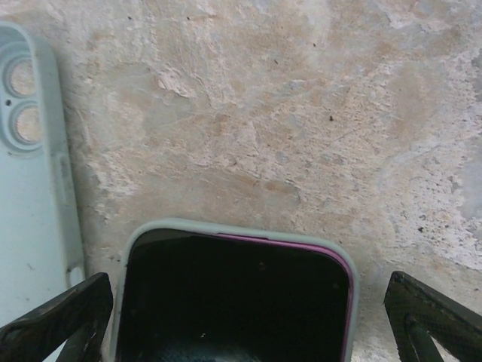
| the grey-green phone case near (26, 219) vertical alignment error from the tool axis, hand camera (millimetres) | up 14 |
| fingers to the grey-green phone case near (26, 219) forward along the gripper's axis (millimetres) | 18 |
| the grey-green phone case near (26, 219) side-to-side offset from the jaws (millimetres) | left 81 |
